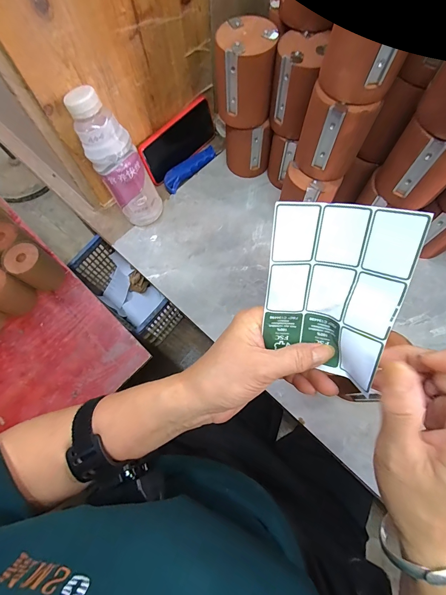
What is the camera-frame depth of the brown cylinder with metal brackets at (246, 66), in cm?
40.9
